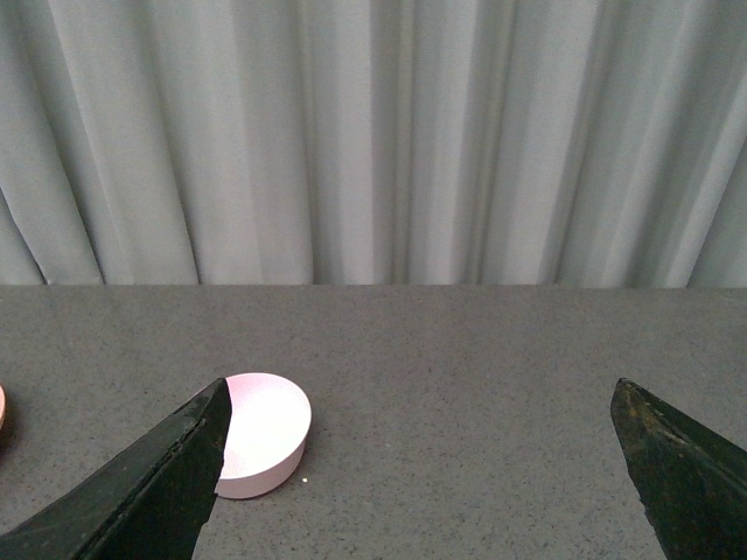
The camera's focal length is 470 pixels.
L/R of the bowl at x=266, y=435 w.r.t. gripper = left
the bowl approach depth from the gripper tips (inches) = 9.6
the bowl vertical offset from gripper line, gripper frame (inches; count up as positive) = -11.2
